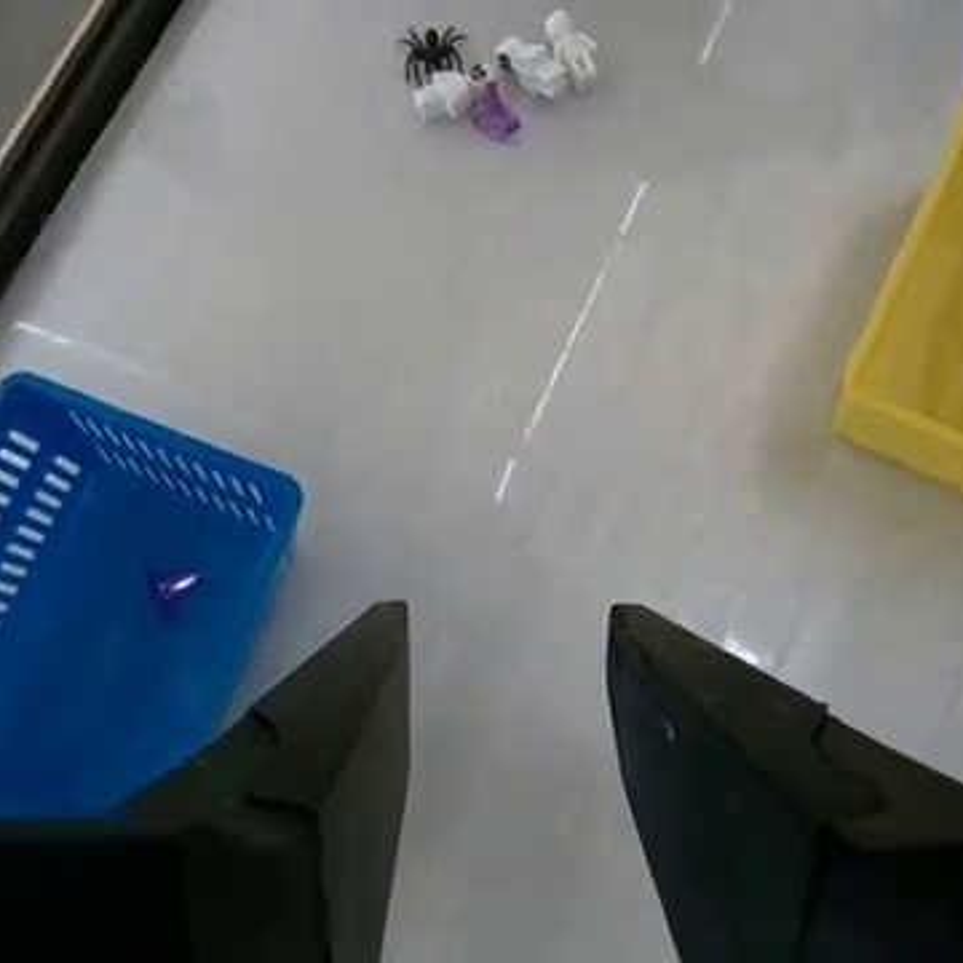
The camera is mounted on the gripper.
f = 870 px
- the blue basket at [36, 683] camera distance: 31.4 centimetres
- the black toy spider camera distance: 37.1 centimetres
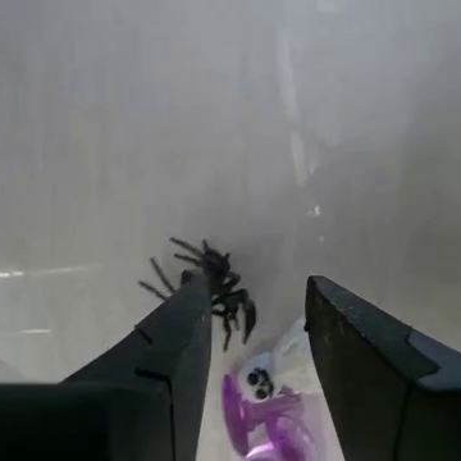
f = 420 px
- the spider at [208, 260] camera distance: 12.6 centimetres
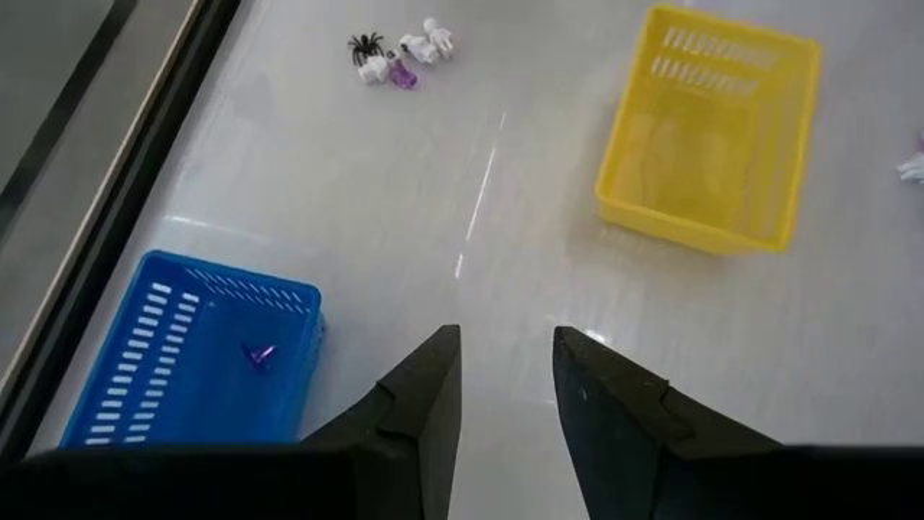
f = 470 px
- the blue basket at [181, 387] camera distance: 30.4 centimetres
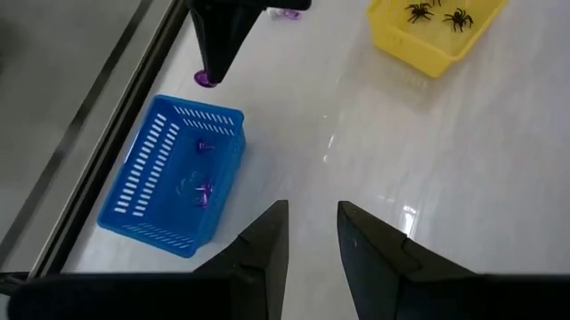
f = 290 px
- the yellow basket at [424, 43] camera distance: 28.8 centimetres
